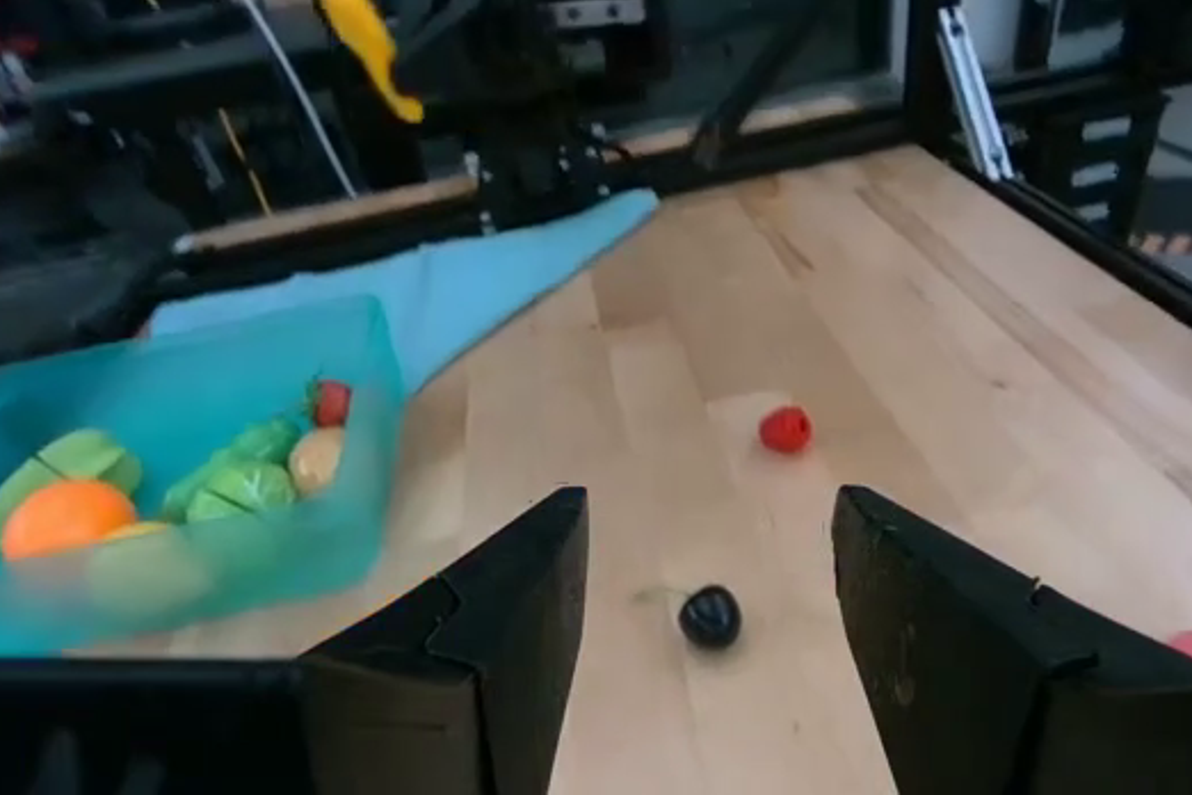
Operator: Is the breadth of the dark cherry at x=711, y=620 smaller than 0.011 metres?
Robot: Nope
Operator: Looking at this photo, what's the depth of the dark cherry at x=711, y=620? (Unit: meters) Leave out the unit.
Robot: 0.290
